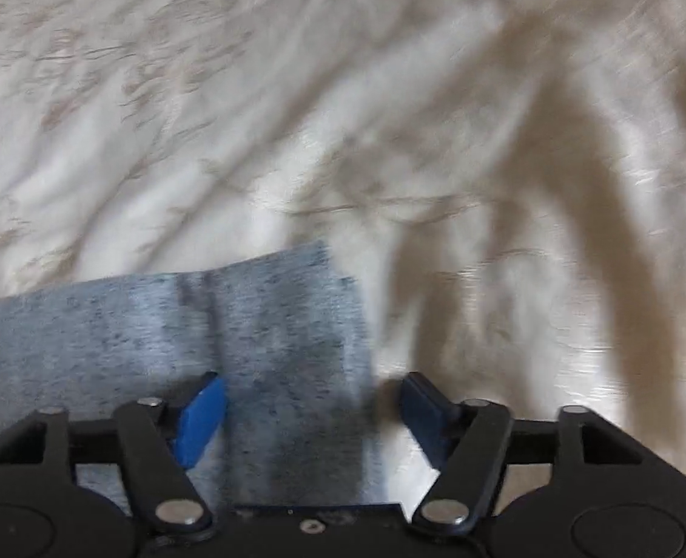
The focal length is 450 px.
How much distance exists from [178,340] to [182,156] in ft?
0.347

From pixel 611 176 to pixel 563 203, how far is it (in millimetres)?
23

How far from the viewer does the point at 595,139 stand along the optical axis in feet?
0.512

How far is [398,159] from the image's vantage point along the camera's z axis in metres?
0.191

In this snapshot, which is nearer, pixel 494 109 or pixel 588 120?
pixel 588 120

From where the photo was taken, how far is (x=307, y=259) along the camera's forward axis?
0.576 feet

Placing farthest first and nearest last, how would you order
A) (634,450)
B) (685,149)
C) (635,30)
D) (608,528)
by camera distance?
(635,30), (685,149), (634,450), (608,528)

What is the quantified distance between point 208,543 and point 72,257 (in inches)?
7.61

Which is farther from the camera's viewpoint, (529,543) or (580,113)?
(580,113)

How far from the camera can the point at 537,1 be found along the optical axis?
19.2 cm

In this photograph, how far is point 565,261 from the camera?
0.496 ft

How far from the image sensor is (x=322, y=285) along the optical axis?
0.170 m

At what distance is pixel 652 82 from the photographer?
0.152m

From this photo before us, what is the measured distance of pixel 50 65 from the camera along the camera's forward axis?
11.15 inches

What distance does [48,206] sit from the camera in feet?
0.712

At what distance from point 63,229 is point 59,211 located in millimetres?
16

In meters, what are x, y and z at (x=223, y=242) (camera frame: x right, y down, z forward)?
(-0.050, -0.015, 0.187)

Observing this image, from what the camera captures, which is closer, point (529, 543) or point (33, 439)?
point (529, 543)

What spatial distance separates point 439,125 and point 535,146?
45 mm

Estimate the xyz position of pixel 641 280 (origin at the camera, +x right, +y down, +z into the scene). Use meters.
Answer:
(0.107, 0.001, 0.138)

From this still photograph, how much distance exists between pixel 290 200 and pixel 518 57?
0.129 m

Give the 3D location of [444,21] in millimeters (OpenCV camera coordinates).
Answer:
(57, -138, 213)

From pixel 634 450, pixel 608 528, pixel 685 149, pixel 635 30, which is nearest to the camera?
pixel 608 528
